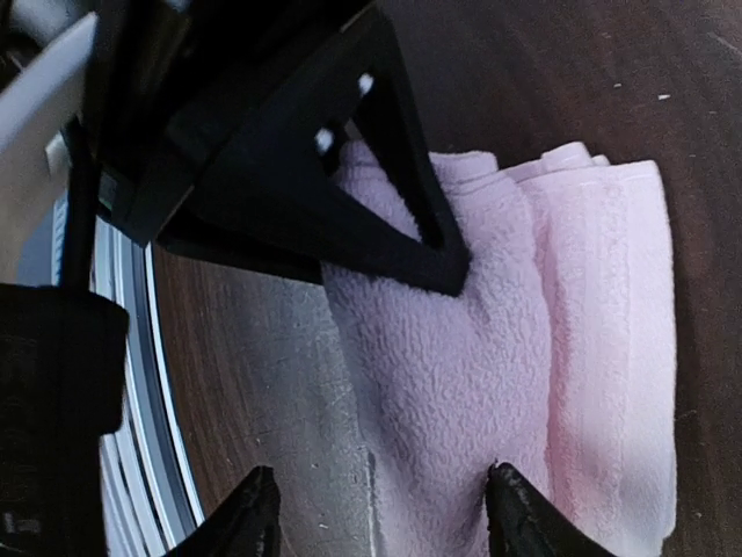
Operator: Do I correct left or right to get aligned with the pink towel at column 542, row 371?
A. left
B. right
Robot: B.
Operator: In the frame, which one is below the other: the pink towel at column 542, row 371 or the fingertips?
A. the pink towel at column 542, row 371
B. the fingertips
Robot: B.
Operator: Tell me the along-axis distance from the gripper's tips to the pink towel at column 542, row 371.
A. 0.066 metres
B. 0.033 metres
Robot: B.
